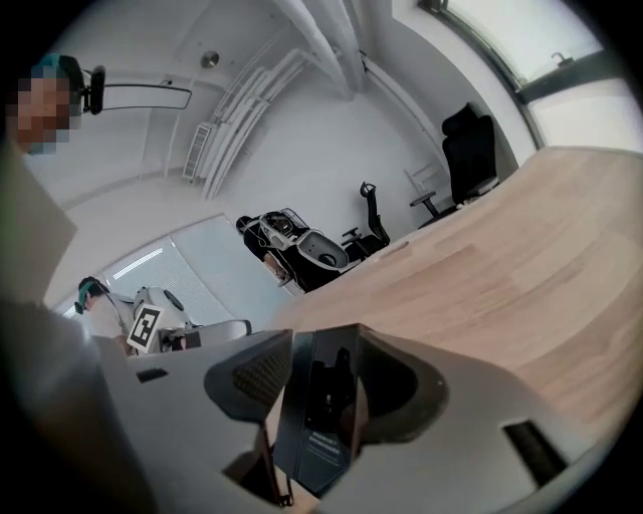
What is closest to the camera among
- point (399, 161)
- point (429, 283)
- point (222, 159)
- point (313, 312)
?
point (429, 283)

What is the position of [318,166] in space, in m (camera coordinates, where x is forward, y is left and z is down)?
(1.904, 0.068, -1.256)

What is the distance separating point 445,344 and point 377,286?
0.767 feet

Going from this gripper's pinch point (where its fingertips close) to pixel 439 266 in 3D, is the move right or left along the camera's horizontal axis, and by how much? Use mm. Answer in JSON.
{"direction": "right", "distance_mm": 239}

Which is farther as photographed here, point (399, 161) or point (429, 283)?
point (399, 161)

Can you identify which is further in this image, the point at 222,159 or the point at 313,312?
the point at 222,159

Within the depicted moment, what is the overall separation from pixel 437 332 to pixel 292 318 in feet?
1.695

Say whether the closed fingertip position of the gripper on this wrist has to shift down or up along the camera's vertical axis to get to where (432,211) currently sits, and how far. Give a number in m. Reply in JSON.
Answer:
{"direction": "up", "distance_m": 0.422}

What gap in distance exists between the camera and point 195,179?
2.157 metres

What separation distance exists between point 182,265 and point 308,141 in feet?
8.123

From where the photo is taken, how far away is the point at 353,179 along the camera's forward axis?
1844mm

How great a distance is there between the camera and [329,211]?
212.8 centimetres

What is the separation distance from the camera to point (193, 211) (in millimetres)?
2034

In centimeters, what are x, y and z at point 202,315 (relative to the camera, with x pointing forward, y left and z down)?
(166.4, 164.2, 78.7)

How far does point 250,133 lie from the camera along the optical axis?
1.938 meters

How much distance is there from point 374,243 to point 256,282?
6.549ft

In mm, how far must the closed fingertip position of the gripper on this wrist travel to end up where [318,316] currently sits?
367

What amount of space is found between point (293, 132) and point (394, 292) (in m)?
2.442

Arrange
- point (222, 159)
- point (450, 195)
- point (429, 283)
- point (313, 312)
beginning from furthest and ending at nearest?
1. point (222, 159)
2. point (450, 195)
3. point (313, 312)
4. point (429, 283)

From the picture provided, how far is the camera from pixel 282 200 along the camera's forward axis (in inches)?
89.51

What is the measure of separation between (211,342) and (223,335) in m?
0.015

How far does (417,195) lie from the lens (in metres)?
1.650

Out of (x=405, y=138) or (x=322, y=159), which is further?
(x=322, y=159)

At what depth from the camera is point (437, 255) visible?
0.959 ft

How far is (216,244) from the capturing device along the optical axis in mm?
2197

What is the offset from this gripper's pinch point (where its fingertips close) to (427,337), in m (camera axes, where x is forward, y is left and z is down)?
(0.065, -0.149, 0.058)

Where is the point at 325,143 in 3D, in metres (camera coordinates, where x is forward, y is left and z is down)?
(1.741, -0.014, -1.521)
